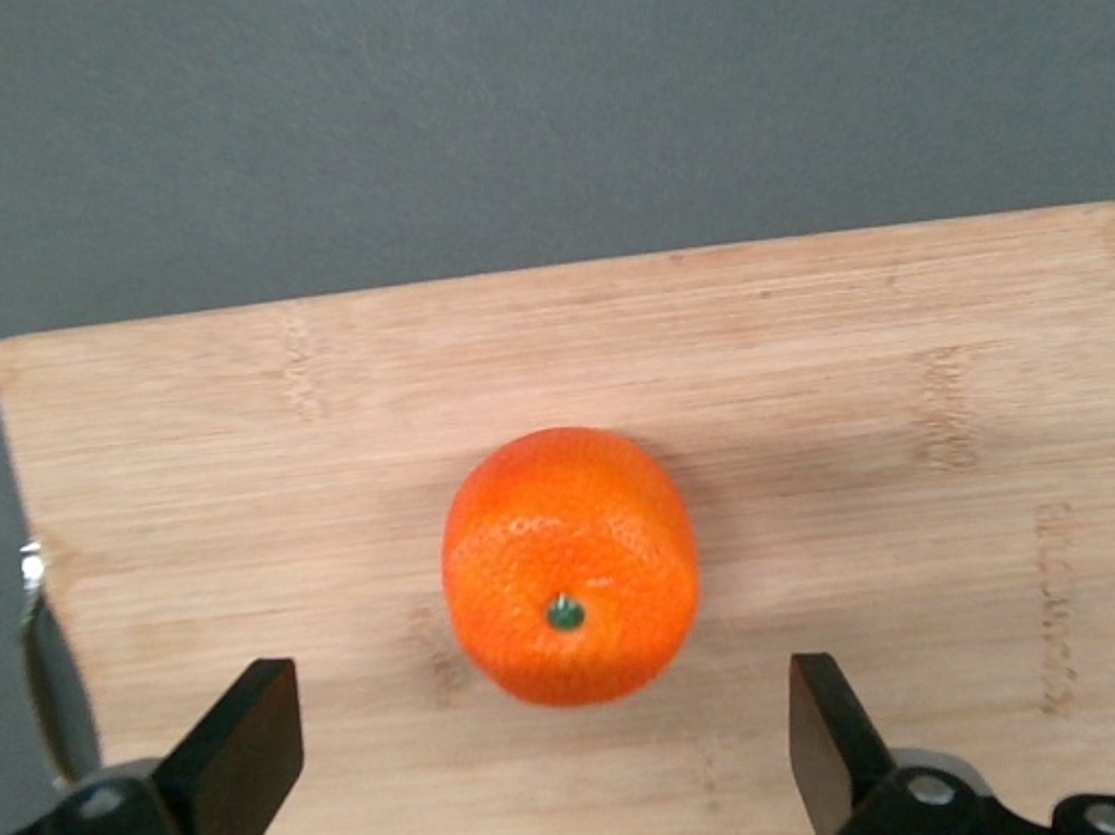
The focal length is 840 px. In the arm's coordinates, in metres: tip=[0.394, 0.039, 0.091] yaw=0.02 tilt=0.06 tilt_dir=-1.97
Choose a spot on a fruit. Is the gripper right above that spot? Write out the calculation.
Fruit: pixel (567, 556)
Where the gripper would land: (560, 638)
Offset right in the picture ≈ 0.002 m
Offset up in the picture ≈ 0.020 m
Picture right, in the arm's axes = (cos(yaw), sin(yaw)) = (cos(0.02), sin(0.02)) = (1.000, 0.020)
Picture up, in the arm's axes = (-sin(yaw), cos(yaw)) = (-0.020, 1.000)
Move = offset right × picture right + offset up × picture up = 0.002 × (1.000, 0.020) + 0.020 × (-0.020, 1.000) = (0.002, 0.020) m
New position = tip + move = (0.394, 0.039) + (0.002, 0.020) = (0.396, 0.059) m
Length of the move = √(0.002² + 0.020²) = 0.02010 m
Lined up (within 0.02 m)? 0.02010 ≥ 0.02, so no
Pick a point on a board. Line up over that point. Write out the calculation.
Board: pixel (890, 415)
Where the gripper would land: (560, 638)
Offset right in the picture ≈ 0.092 m
Offset up in the picture ≈ 0.043 m
Picture right, in the arm's axes = (cos(yaw), sin(yaw)) = (cos(0.02), sin(0.02)) = (1.000, 0.020)
Picture up, in the arm's axes = (-sin(yaw), cos(yaw)) = (-0.020, 1.000)
Move = offset right × picture right + offset up × picture up = 0.092 × (1.000, 0.020) + 0.043 × (-0.020, 1.000) = (0.091, 0.045) m
New position = tip + move = (0.394, 0.039) + (0.091, 0.045) = (0.485, 0.084) m
Length of the move = √(0.091² + 0.045²) = 0.102 m
Lined up before moving (within 0.02 m)? 0.102 ≥ 0.02, so no
